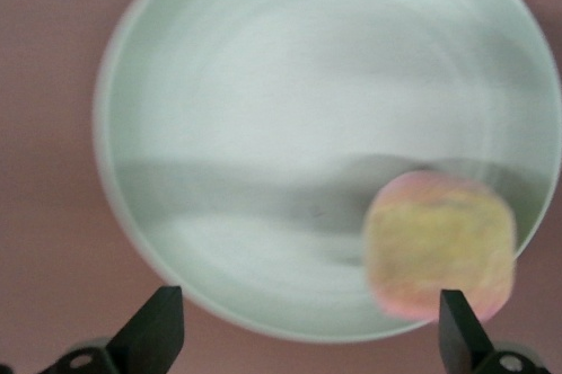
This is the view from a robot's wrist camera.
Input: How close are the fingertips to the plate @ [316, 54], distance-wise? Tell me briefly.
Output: Around 0.12 m, I'd say.
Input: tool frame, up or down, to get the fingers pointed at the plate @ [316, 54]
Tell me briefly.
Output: Shift up.
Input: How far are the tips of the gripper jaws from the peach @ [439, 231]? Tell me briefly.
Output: The gap is 0.06 m.
